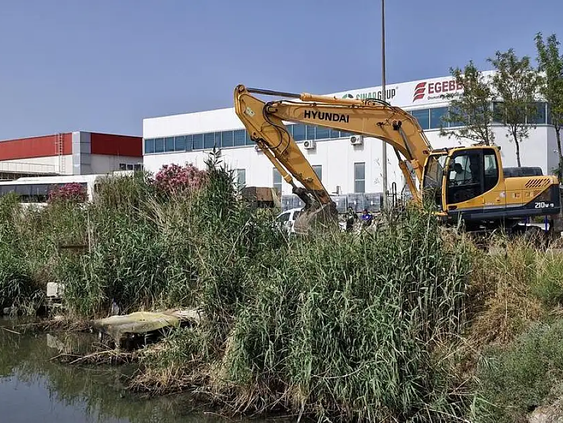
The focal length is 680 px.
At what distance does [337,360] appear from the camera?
841 centimetres

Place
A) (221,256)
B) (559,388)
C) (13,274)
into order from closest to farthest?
(559,388) < (221,256) < (13,274)

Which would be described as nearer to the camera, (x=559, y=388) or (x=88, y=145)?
(x=559, y=388)

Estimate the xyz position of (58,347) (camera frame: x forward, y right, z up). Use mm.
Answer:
(13521, -4473, -2725)

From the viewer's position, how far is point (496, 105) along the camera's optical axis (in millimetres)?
31816

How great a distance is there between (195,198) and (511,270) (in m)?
6.29

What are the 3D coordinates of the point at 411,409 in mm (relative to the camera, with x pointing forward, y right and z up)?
(8077, 1539, -2342)

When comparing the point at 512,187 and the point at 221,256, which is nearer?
the point at 221,256

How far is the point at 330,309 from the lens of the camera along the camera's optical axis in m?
8.80

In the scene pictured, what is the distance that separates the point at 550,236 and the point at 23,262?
503 inches

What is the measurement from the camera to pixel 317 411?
8.59 metres

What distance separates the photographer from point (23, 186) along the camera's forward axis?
49.4m

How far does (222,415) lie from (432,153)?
9.20 metres

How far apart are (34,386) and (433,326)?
665 cm

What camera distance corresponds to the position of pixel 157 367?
34.6ft

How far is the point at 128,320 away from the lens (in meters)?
12.5

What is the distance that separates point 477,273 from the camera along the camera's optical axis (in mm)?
9867

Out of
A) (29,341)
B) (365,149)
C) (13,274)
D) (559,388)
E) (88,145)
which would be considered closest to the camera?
(559,388)

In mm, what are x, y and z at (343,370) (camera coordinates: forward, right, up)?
(8406, 760, -1965)

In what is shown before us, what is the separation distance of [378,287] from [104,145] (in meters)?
55.7

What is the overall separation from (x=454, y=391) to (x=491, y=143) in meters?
26.6

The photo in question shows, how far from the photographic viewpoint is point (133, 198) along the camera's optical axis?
19.1 metres

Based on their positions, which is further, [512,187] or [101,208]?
[101,208]
